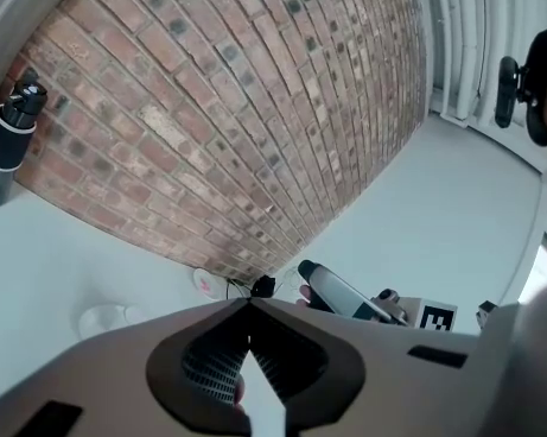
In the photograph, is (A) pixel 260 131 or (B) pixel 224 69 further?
(A) pixel 260 131

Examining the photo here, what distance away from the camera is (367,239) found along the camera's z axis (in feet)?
3.432

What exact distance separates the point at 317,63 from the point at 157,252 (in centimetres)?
81.6

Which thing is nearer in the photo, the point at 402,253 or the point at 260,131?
the point at 260,131

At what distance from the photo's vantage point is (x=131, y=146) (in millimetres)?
319

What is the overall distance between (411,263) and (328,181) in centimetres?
67.5

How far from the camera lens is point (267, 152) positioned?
21.82 inches

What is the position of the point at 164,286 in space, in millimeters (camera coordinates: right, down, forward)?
(-330, 216, 472)

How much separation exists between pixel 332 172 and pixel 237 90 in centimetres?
58.4

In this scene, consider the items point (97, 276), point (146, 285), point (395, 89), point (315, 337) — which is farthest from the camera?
point (395, 89)

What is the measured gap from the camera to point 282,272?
45.12 inches

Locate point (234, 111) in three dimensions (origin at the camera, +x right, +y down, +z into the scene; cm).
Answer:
(-9.6, -28.0, 41.4)

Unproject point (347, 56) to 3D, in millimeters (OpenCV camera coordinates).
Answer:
(276, -555, 480)

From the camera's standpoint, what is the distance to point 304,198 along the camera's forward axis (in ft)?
2.703

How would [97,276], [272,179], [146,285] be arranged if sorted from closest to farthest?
[97,276] → [146,285] → [272,179]

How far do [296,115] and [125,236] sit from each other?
25.94 inches

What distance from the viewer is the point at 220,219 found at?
0.614 m

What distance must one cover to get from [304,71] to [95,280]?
0.783 meters

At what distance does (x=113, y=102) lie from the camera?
24.2 cm

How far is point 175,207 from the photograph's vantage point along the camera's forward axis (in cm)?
48.2

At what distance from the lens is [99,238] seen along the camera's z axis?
353 mm

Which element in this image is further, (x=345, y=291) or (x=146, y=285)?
(x=146, y=285)

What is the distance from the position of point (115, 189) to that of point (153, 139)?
166 millimetres
